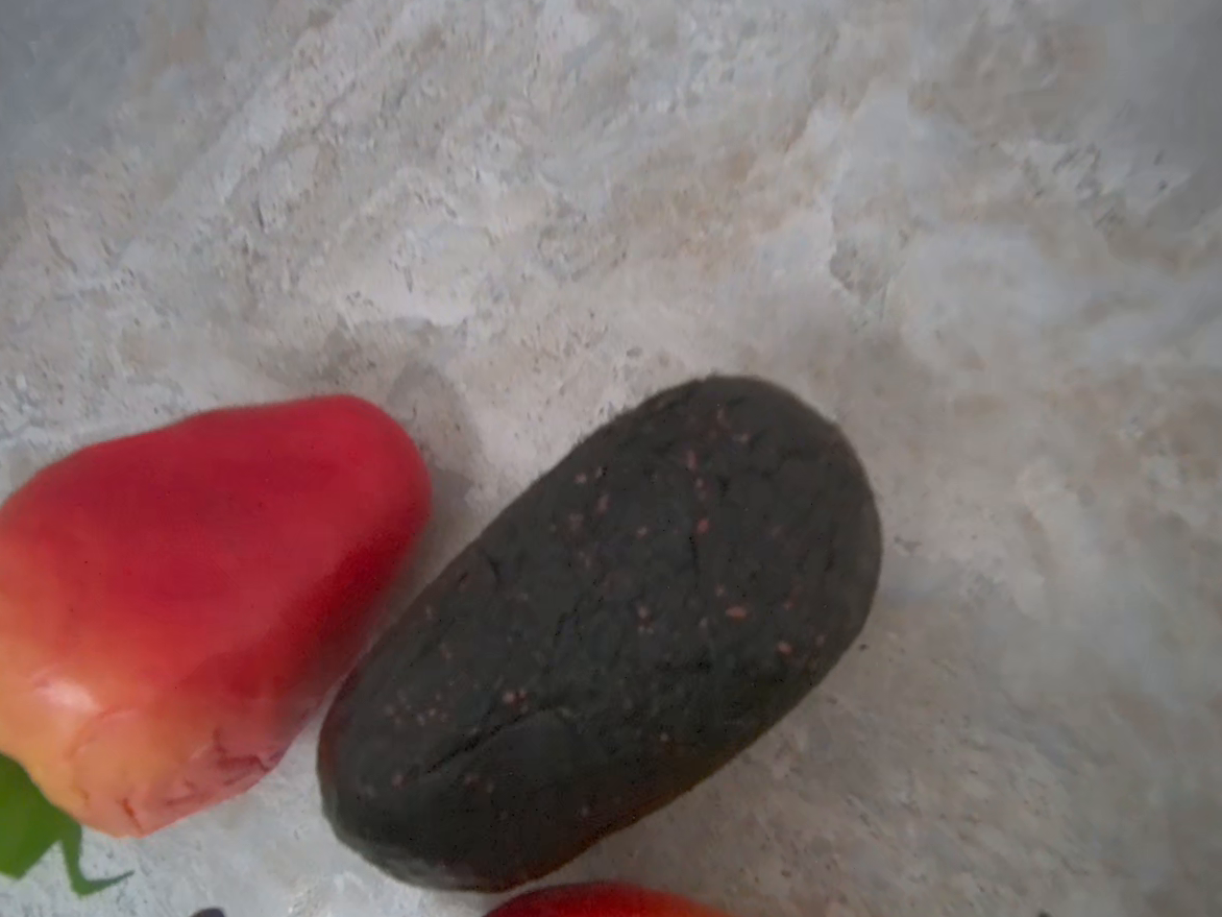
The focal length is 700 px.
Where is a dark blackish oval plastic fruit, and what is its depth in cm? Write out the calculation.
Pixel: (656, 601)
Opposite edges: (492, 521), (709, 773)
Apparent size = sqrt((709 - 492)^2 + (773 - 521)^2) = 333 px
Actual size: about 4.5 cm
Depth = focal length * actual size / apparent size = 700 * 4.5 / 333 = 9.5 cm
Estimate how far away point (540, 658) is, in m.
0.092
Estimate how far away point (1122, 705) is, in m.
0.121
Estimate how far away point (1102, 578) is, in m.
0.124
